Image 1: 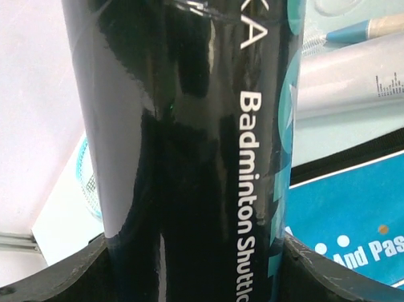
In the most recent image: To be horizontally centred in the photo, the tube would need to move left.
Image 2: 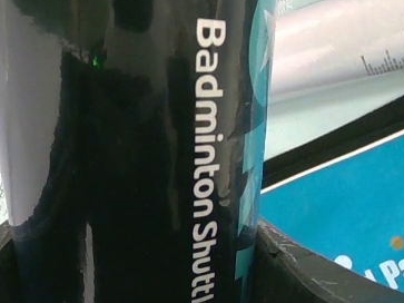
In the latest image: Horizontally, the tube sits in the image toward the left.
